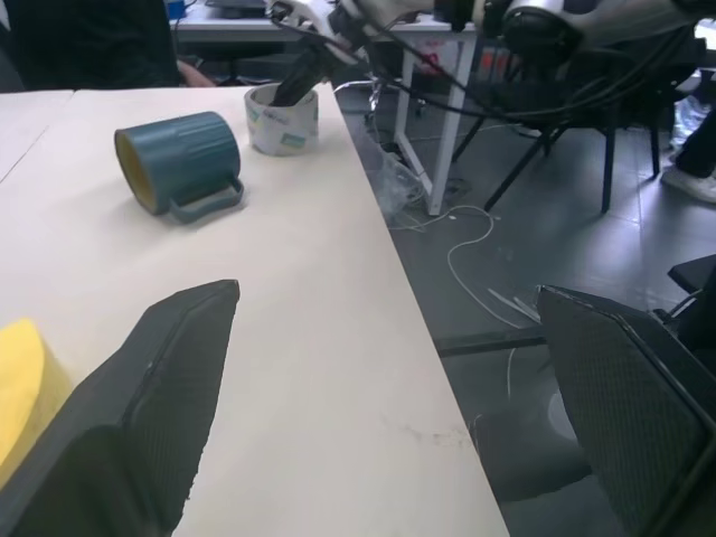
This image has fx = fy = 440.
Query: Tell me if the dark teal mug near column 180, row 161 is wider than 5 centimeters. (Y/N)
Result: Y
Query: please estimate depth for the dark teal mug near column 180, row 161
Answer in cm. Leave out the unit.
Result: 41.0
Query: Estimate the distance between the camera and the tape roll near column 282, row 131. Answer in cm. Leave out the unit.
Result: 53.3
